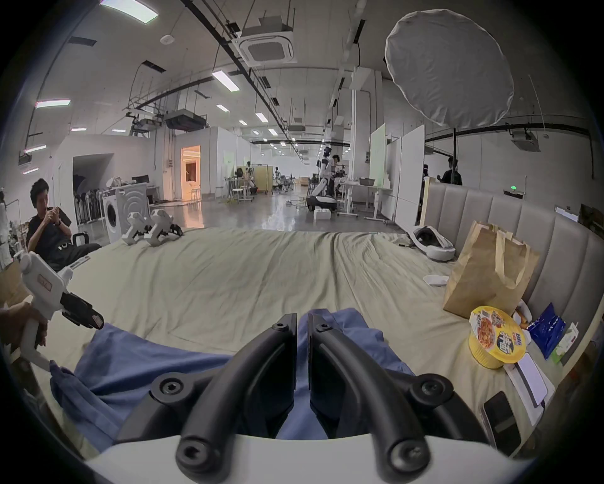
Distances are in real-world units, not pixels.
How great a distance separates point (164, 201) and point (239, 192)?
3.22 m

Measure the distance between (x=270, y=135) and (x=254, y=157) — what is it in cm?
114.5

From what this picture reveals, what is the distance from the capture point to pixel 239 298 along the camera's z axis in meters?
0.42

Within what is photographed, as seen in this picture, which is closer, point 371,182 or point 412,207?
point 412,207

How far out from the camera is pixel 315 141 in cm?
646.8

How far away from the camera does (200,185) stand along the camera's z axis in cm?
616.8

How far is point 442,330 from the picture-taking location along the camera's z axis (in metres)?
0.30

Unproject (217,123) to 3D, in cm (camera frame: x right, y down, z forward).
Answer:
(-345.6, -488.6, 577.5)

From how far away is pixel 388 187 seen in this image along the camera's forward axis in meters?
3.31

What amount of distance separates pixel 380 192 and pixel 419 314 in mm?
4274

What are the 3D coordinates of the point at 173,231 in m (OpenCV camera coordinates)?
(-0.726, -0.064, 0.841)

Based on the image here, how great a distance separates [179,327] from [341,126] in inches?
299.13

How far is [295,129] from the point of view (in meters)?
6.42

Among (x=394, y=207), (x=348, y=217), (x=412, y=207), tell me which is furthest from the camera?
(x=348, y=217)

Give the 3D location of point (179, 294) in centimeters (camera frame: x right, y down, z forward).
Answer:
(-33.1, 14.1, 39.7)

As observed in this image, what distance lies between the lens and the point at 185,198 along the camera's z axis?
6061 mm

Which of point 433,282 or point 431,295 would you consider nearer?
point 431,295

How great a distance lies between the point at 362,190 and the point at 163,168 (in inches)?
285.63

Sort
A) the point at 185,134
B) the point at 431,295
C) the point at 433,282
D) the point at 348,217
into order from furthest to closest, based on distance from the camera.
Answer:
the point at 185,134
the point at 348,217
the point at 433,282
the point at 431,295

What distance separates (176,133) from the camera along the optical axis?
5355 mm

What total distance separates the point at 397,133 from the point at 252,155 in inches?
222.92

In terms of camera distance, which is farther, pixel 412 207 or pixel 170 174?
pixel 170 174

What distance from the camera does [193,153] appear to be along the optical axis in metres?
5.78
